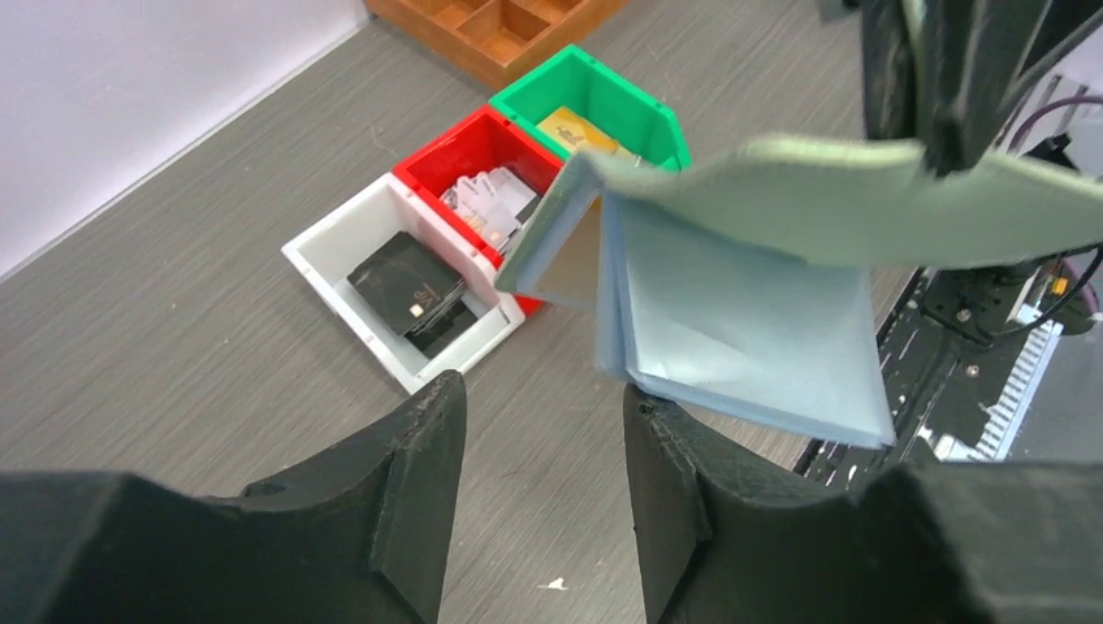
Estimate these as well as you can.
Physically, the white bin seen at [384, 211] is about 18 cm in length.
In this image, the depth of the green bin seen at [572, 83] is roughly 61 cm.
The real width of the black card seen at [403, 280] is roughly 8 cm.
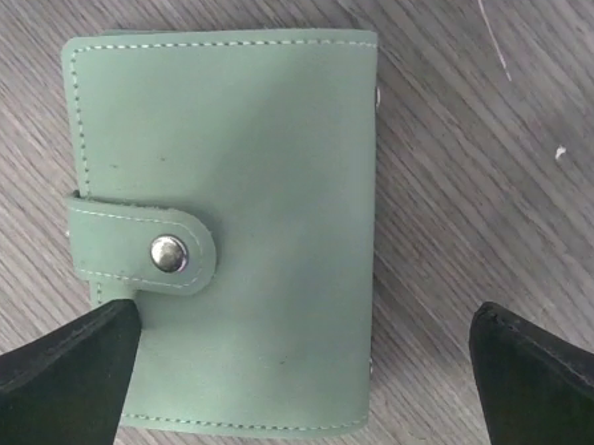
In this image, the depth of the mint-green card holder is roughly 14 cm.
The real width of the mint-green card holder is roughly 8 cm.
